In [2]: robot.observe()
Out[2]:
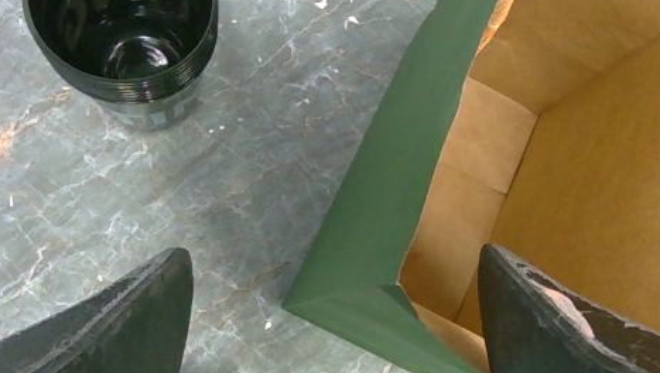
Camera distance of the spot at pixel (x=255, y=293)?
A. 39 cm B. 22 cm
A
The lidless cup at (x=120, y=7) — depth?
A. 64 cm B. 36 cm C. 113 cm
B
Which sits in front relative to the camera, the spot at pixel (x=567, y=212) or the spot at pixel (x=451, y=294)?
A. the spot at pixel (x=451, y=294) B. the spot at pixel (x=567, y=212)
B
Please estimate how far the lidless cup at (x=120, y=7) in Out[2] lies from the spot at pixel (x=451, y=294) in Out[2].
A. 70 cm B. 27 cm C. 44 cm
B
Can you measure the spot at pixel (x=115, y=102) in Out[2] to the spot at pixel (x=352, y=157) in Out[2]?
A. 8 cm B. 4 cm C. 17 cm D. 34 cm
C
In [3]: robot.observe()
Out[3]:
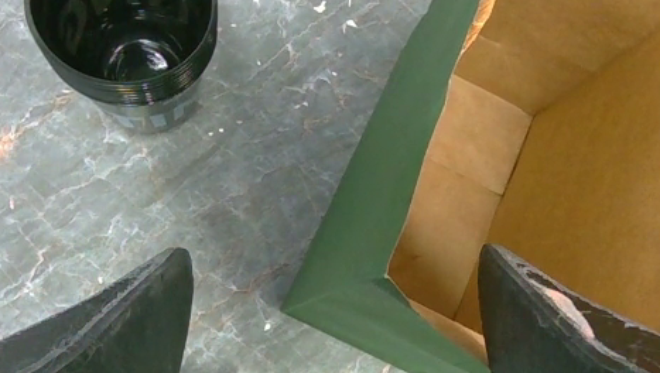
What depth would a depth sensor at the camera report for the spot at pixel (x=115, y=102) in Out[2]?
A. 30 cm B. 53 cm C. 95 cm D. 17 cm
A
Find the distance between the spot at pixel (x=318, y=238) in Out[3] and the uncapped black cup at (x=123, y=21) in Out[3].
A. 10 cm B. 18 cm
B
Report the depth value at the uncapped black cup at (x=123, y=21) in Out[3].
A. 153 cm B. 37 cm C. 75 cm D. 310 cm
B
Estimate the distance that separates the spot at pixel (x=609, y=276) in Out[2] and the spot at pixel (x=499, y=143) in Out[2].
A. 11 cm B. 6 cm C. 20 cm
C
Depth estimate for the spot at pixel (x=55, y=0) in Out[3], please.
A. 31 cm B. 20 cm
A
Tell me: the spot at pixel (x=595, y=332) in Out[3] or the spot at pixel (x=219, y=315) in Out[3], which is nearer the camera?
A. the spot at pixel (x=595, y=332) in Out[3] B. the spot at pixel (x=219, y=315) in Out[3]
A
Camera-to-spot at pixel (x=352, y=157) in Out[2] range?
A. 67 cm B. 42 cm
B
